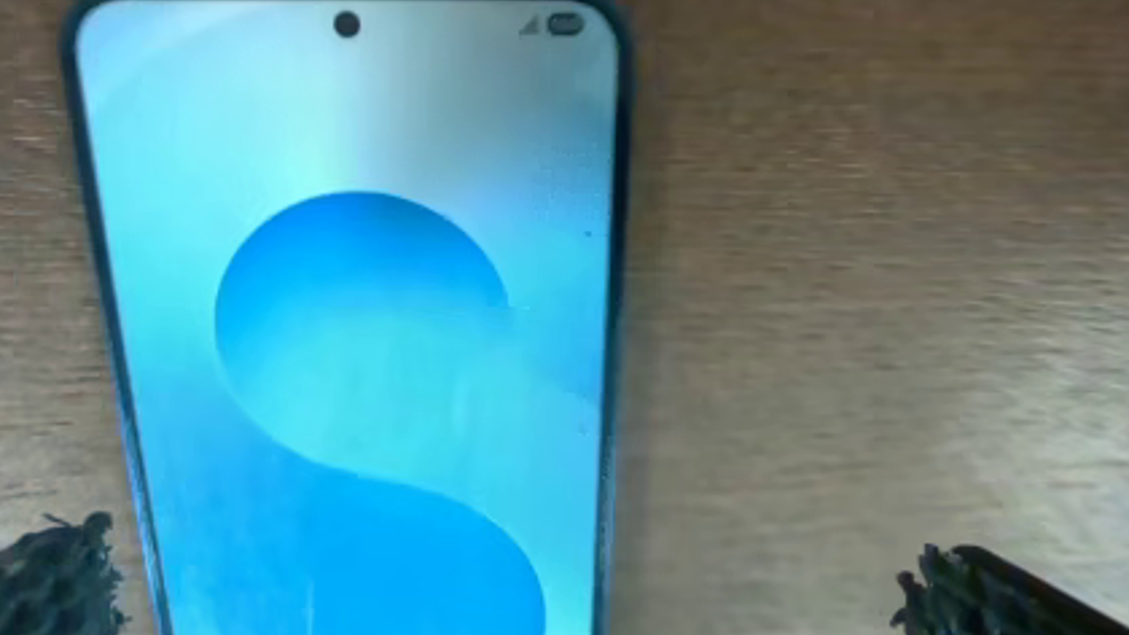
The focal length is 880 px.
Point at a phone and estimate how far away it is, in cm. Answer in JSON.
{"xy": [353, 138], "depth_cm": 12.2}
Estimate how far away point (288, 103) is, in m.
0.12
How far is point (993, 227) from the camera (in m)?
0.14
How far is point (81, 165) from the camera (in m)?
0.12
